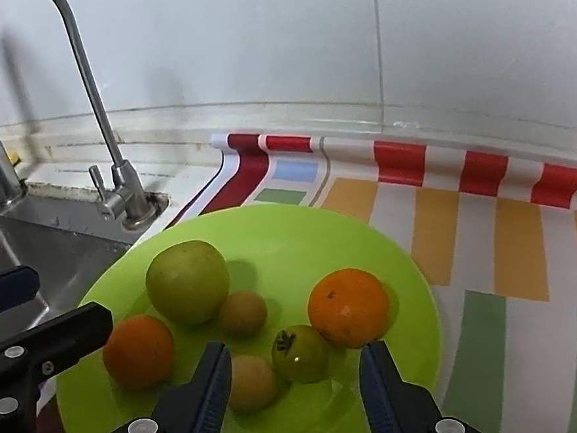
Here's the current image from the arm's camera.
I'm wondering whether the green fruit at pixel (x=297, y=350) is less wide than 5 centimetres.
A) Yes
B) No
A)
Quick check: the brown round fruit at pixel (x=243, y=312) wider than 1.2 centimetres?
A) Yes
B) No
A)
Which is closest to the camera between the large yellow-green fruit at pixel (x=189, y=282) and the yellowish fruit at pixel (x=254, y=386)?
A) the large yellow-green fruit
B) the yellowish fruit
B)
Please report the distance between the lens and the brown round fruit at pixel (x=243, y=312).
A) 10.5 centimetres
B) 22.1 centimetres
B)
